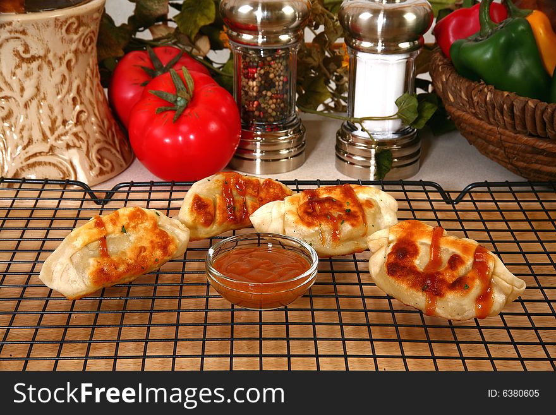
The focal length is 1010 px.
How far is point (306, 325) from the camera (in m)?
0.637
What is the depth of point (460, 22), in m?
0.866
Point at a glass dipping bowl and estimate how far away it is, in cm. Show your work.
Pixel: (261, 288)
Endpoints: (207, 273), (316, 271)
Size in pixels = √((316 - 207)² + (273 - 271)²) = 109 px
Physical size ≈ 6.7 cm
Distance = focal length · physical size / size in pixels = 1010 · 6.7 / 109 = 62.1 cm
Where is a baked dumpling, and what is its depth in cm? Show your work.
Pixel: (441, 271)
Endpoints: (369, 247), (517, 297)
Size in pixels = √((517 - 369)² + (297 - 247)²) = 156 px
Physical size ≈ 9.7 cm
Distance = focal length · physical size / size in pixels = 1010 · 9.7 / 156 = 62.8 cm
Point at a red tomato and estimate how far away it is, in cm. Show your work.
Pixel: (187, 131)
Endpoints: (129, 140), (238, 119)
Size in pixels = √((238 - 129)² + (140 - 119)²) = 111 px
Physical size ≈ 8.9 cm
Distance = focal length · physical size / size in pixels = 1010 · 8.9 / 111 = 81.0 cm
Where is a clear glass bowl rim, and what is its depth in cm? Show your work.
Pixel: (260, 236)
Endpoints: (205, 261), (317, 259)
Size in pixels = √((317 - 205)² + (261 - 259)²) = 112 px
Physical size ≈ 7.1 cm
Distance = focal length · physical size / size in pixels = 1010 · 7.1 / 112 = 64.0 cm
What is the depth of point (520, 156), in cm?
78.9
